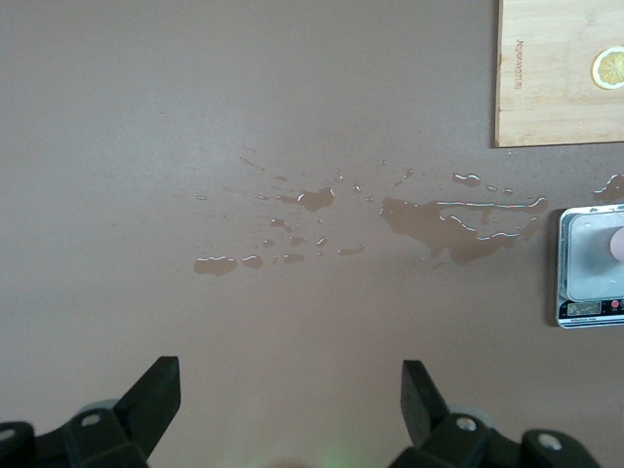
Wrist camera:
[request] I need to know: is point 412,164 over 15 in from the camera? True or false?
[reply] true
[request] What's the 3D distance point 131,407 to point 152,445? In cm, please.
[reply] about 2.2 cm
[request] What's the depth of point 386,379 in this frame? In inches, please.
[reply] about 26.6 in
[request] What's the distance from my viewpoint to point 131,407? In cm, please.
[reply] about 11.4 cm
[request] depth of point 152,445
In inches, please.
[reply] about 5.0 in
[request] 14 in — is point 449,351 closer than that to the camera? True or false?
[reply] false
